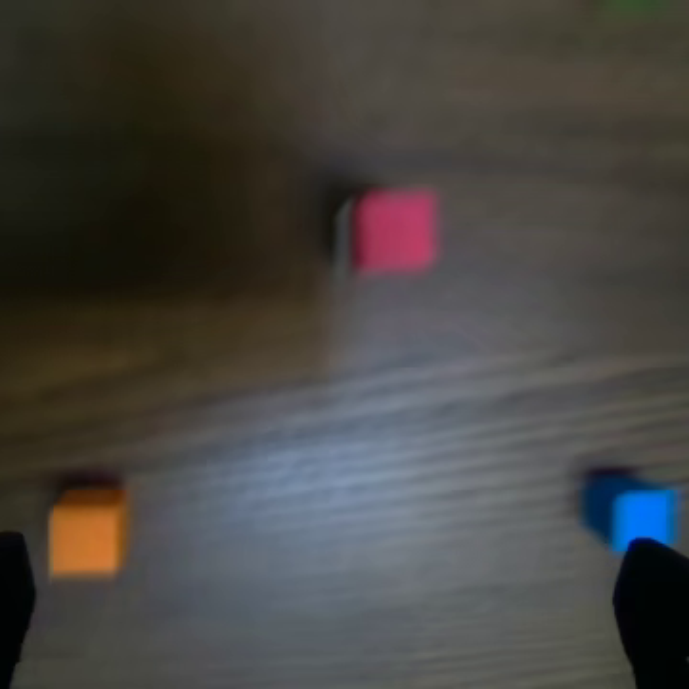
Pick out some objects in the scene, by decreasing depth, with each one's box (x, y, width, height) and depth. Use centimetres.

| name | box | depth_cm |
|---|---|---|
| blue cube | [582, 471, 96, 82] | 27.0 |
| orange cube | [50, 488, 78, 90] | 24.8 |
| red cube | [348, 188, 90, 86] | 21.9 |

